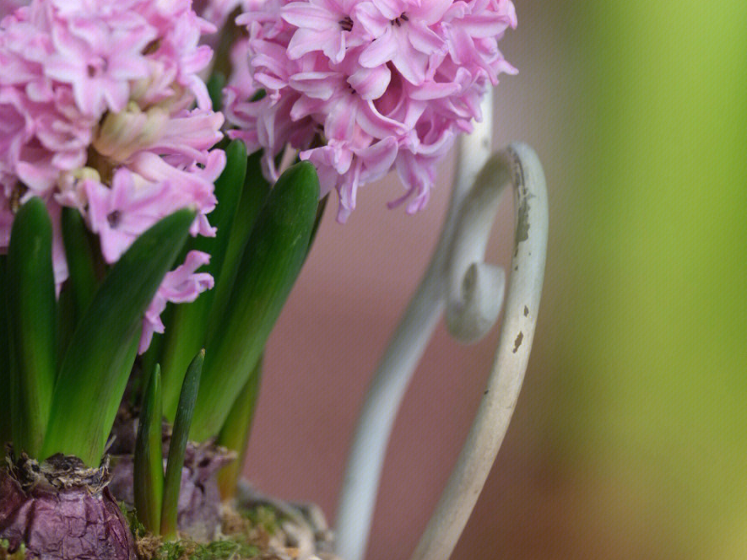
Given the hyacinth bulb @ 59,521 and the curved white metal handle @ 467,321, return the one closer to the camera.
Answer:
The hyacinth bulb
